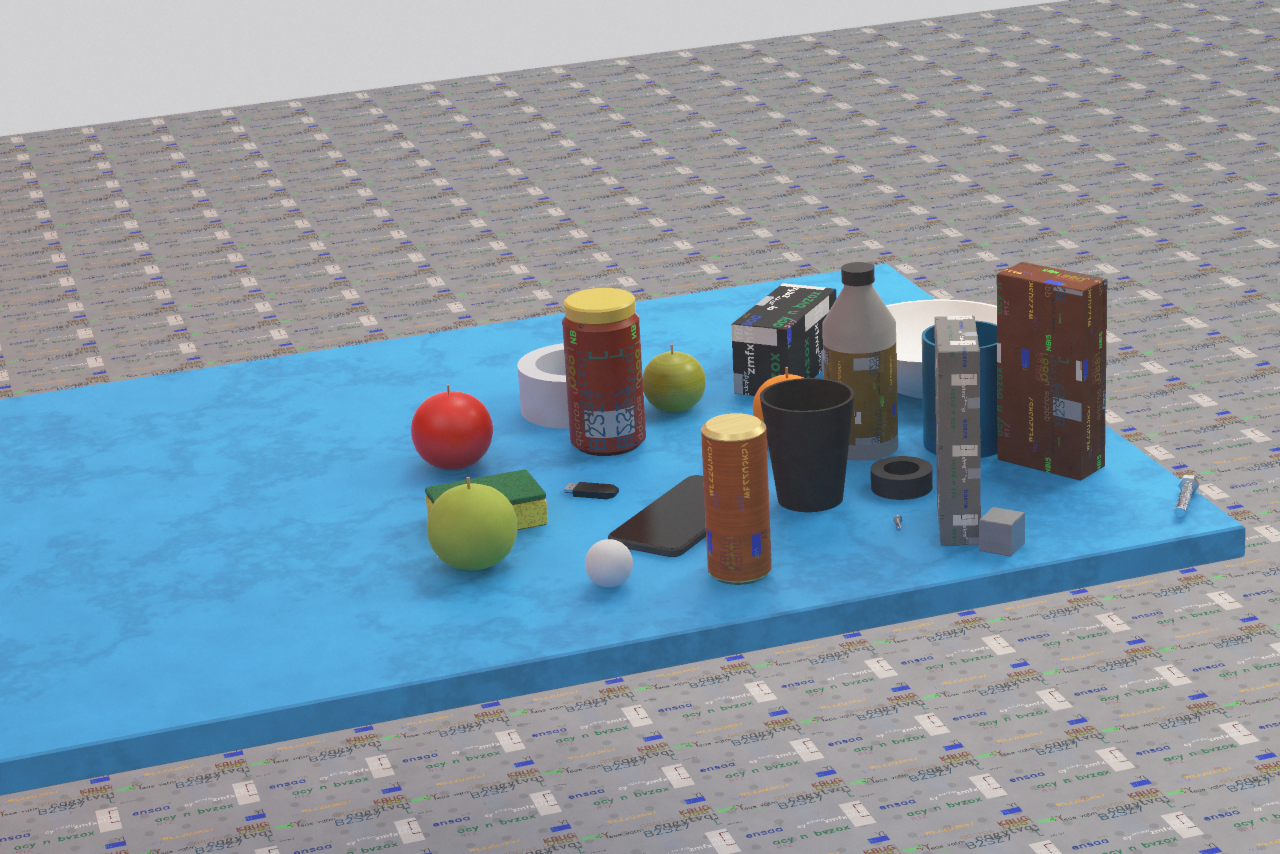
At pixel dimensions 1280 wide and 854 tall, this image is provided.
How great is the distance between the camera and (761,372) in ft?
8.27

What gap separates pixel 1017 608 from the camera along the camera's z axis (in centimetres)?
366.3

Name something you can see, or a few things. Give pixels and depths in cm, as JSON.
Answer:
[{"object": "jar", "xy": [603, 371], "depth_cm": 237.5}]

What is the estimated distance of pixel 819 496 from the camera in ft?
7.41

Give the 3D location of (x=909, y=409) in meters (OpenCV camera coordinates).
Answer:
(0.258, -0.017, 2.480)

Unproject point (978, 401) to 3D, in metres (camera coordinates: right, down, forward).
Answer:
(0.279, -0.021, 2.136)

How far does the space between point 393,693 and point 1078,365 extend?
678 mm

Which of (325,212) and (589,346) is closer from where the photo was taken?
(589,346)

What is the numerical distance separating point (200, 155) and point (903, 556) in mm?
4250

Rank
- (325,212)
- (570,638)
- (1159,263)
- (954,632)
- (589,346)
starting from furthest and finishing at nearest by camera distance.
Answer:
(325,212), (1159,263), (954,632), (589,346), (570,638)

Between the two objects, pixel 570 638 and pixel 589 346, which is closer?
pixel 570 638

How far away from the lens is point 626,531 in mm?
2230

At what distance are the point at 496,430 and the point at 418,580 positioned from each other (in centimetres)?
33.7

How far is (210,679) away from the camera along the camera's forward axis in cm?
202.9

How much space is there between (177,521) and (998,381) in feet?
2.45

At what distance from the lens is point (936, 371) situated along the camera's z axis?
2.18 m

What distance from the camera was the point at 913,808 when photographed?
10.386 feet

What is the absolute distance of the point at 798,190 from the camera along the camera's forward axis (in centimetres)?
562.3
